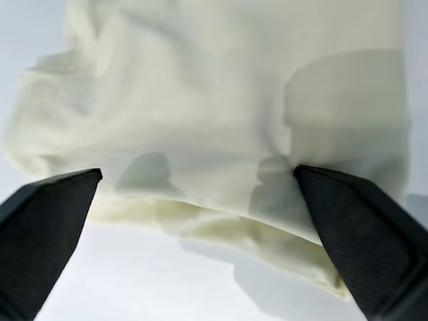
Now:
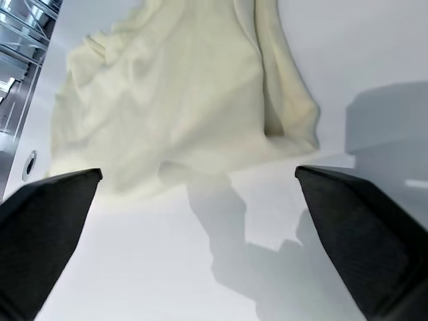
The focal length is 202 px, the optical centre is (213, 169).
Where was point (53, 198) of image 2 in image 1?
on the gripper
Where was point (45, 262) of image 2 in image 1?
on the gripper
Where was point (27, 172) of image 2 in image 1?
out of view
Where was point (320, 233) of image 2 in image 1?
on the gripper
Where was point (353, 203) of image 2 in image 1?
on the gripper
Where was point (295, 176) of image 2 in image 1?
on the gripper
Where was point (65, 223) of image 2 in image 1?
on the gripper
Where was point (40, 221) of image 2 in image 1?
on the gripper
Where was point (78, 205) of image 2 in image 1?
on the gripper
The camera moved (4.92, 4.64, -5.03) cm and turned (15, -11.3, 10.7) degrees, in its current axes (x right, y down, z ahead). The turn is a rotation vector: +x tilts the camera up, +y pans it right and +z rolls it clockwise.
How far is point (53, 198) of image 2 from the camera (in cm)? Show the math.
Same point in image 1: it moves with the camera, so can't triangulate
Depth by eye ≈ 6.6 cm
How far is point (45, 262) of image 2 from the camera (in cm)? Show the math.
Same point in image 1: it moves with the camera, so can't triangulate
Depth by eye ≈ 6.5 cm
